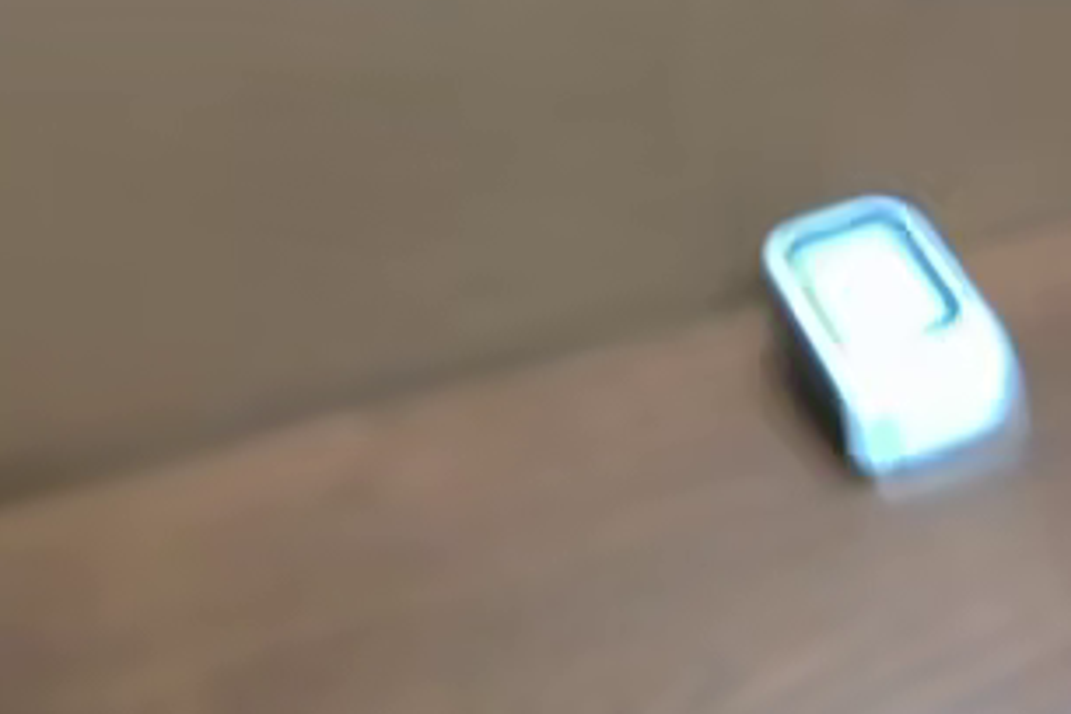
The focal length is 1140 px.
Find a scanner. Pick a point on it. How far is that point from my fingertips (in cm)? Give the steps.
Where the fingertips would meet: at (453, 708), depth: about 9.5 cm
Scanner: at (887, 330), depth: about 60.7 cm
Forward = object depth - fingertip depth = 60.7 - 9.5 = 51.2 cm
Right of the fingertips: about 22.7 cm
Down from the fingertips: about -2.1 cm
Distance = sqrt(forward^2 + right^2 + down^2) = sqrt(51.2^2 + 22.7^2 + (-2.1)^2) = 56.0 cm
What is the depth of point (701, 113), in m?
0.657
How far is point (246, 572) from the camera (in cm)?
67.5
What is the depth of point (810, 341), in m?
0.613
